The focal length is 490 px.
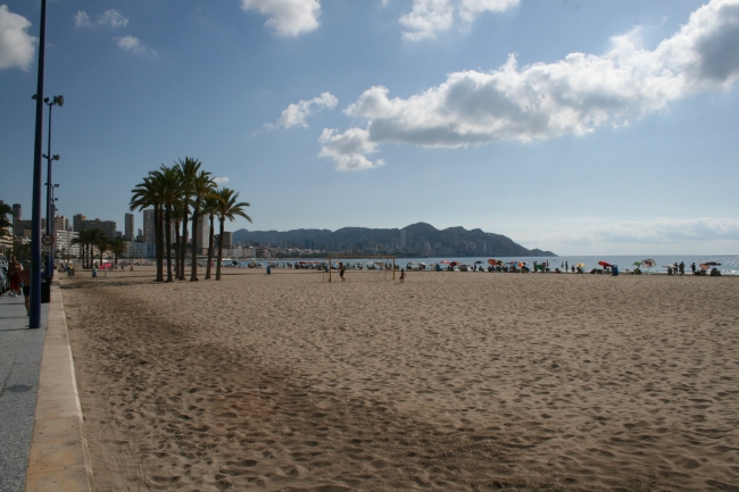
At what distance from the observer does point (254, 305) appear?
17438mm

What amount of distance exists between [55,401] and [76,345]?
514 centimetres

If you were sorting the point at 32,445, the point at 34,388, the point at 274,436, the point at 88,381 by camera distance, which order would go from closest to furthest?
the point at 32,445 → the point at 274,436 → the point at 34,388 → the point at 88,381

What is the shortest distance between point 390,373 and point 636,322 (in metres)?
8.30

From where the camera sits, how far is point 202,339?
10.6 metres

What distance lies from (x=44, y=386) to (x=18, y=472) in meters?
2.71

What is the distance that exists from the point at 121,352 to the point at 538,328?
8.99 meters

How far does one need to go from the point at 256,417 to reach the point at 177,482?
1611 mm

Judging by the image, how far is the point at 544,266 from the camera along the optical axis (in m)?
59.3

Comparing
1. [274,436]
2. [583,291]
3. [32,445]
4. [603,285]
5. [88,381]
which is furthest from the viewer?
[603,285]

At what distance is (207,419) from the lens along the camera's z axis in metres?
5.43

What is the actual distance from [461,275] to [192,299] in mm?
30111

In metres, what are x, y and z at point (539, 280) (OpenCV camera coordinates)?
(11.88, 2.38, 34.31)

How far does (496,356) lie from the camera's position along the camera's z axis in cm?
857

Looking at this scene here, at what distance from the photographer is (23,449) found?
401cm

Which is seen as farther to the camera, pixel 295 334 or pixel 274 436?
pixel 295 334

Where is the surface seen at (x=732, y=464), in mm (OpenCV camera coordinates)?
(2978, 1790, 4023)

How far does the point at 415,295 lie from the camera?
70.5ft

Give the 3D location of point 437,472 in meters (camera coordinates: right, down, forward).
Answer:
(0.56, 1.86, 4.04)

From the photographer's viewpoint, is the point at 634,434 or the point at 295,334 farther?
the point at 295,334

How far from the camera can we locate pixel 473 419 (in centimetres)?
532

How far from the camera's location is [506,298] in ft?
64.6
